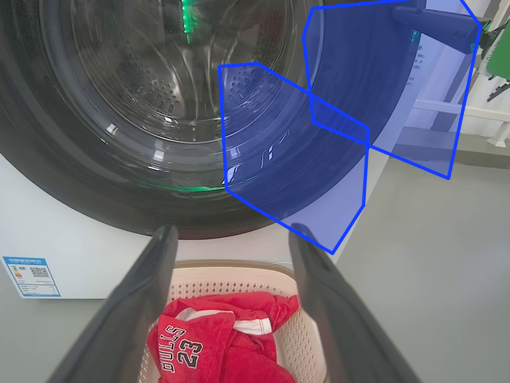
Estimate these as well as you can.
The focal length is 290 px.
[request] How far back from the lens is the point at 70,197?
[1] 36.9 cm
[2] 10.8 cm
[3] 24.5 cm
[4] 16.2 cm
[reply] [1]
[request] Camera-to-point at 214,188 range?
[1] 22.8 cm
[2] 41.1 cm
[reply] [2]
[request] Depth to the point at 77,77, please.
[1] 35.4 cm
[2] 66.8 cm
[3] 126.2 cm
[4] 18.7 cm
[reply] [1]
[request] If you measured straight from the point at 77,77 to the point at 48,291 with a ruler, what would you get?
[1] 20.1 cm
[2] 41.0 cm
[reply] [2]
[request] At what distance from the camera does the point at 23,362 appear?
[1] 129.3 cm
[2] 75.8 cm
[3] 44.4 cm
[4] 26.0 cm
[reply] [3]
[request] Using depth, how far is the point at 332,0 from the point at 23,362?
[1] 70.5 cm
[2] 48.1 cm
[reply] [1]
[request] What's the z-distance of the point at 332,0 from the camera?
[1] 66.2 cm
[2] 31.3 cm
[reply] [2]
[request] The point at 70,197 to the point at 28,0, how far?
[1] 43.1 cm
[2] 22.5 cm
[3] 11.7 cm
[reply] [2]
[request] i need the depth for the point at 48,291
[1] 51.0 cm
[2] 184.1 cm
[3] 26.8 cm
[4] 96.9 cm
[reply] [1]
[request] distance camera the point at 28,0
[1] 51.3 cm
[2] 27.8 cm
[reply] [2]
